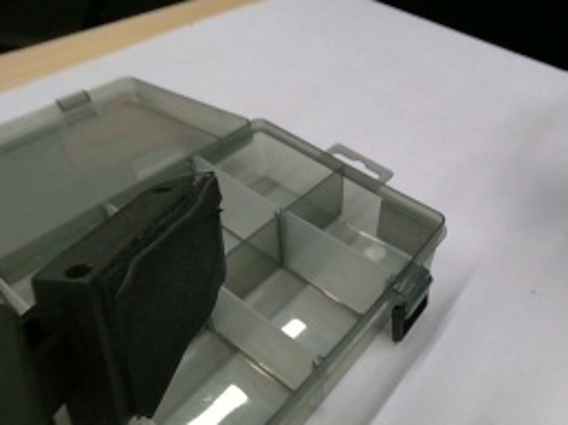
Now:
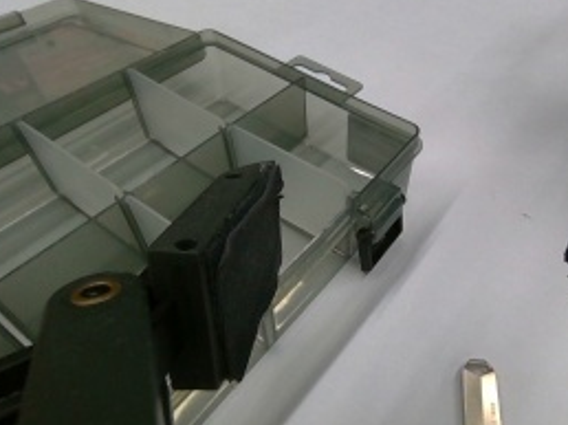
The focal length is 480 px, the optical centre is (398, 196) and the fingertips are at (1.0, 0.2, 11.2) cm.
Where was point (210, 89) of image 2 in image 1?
[254, 166]
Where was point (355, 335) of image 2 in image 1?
[388, 400]
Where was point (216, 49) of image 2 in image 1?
[264, 135]
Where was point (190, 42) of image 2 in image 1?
[244, 130]
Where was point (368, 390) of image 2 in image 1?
out of view
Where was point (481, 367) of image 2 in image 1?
out of view
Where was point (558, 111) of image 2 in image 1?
[559, 193]
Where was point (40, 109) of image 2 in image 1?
[122, 191]
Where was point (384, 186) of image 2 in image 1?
[416, 269]
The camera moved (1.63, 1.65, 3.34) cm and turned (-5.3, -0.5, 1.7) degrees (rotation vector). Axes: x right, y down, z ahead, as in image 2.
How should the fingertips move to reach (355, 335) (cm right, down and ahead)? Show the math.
In image 1: (388, 400)
Lens distortion: small
Without the rotation = (388, 400) rotated by (5.3, 0.5, -1.7) degrees = (398, 350)
Parallax in x = 398 − 355 = 43 px
Pixels from centre = 398 − 398 = 0 px
Depth = (focal length × move right − pixels from centre × move ahead) / parallax = (480 × 1.63 − 0 × 3.34) / 43 = (782.4 − 0) / 43 = 782.4 / 43 = 18.2 cm
Right of the camera = (x − centre x) × depth / focal length = (355 − 398) × 18.2 / 480 = -1.6 cm
Down from the camera = (y − centre y) × depth / focal length = (335 − 196) × 18.2 / 480 = 5.3 cm
From the fingertips = (right, down, depth) − fingertips = (-1.6, 5.3, 18.2) − (1.0, 0.2, 11.2) = (-2.6, 5.1, 7.0) cm
Between the fingers? no
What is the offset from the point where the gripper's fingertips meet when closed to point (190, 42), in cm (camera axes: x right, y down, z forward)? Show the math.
In image 1: (244, 130)
Lens distortion: small
Without the rotation = (244, 130) rotated by (5.3, 0.5, -1.7) degrees = (243, 89)
Parallax in x = 243 − 190 = 53 px
Pixels from centre = 243 − 398 = -155 px
Depth = (focal length × move right − pixels from centre × move ahead) / parallax = (480 × 1.63 − (-155) × 3.34) / 53 = (782.4 − (-517.7)) / 53 = 1300.1 / 53 = 24.5 cm
Right of the camera = (x − centre x) × depth / focal length = (190 − 398) × 24.5 / 480 = -10.6 cm
Down from the camera = (y − centre y) × depth / focal length = (42 − 196) × 24.5 / 480 = -7.9 cm
From the fingertips = (right, down, depth) − fingertips = (-10.6, -7.9, 24.5) − (1.0, 0.2, 11.2) = (-11.6, -8.1, 13.3) cm
Between the fingers? no
